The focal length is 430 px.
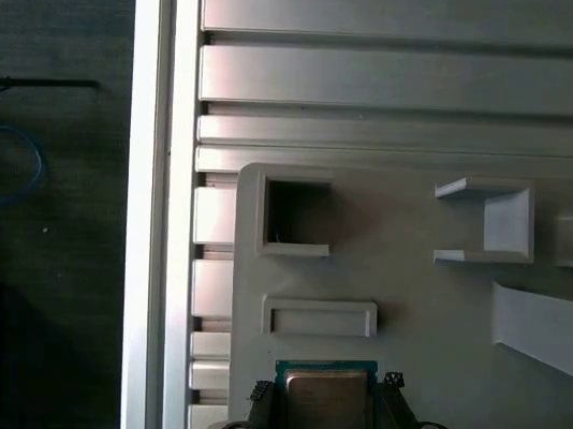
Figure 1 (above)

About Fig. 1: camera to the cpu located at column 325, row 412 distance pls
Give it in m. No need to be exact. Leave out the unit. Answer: 0.15
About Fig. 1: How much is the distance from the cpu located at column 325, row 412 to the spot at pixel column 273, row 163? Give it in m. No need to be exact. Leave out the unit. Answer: 0.14
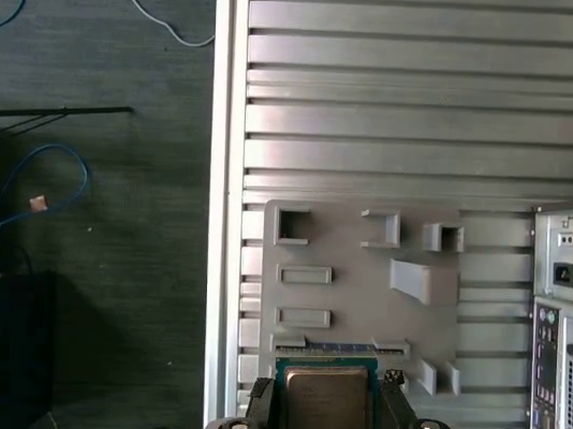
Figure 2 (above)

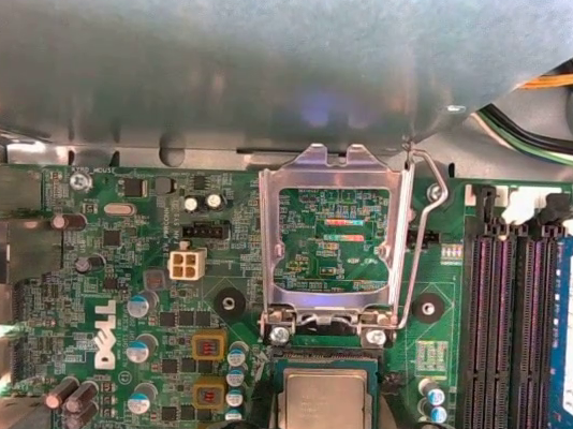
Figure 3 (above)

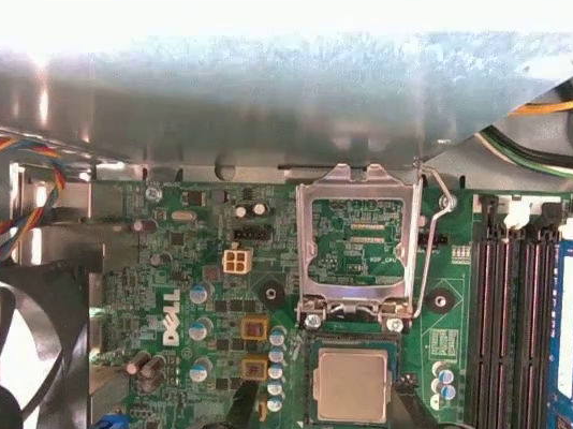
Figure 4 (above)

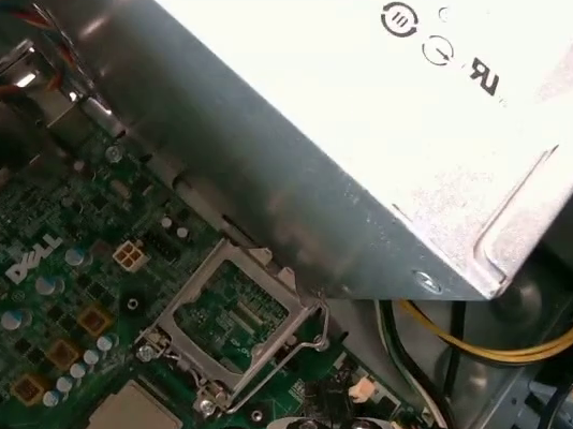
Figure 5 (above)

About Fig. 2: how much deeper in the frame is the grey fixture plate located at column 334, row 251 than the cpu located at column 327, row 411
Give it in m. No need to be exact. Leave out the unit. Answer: 0.32
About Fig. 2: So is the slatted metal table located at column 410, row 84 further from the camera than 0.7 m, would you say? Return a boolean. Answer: False
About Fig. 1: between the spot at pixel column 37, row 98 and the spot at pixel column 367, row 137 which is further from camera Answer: spot at pixel column 37, row 98
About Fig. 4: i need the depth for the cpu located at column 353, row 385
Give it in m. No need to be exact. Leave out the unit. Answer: 0.18
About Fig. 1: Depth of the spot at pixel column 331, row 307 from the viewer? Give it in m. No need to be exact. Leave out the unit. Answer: 0.22
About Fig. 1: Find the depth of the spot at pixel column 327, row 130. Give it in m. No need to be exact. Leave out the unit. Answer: 0.24
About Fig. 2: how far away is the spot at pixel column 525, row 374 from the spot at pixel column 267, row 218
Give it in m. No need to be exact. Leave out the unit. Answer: 0.34
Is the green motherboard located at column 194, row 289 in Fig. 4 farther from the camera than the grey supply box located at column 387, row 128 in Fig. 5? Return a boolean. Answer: True
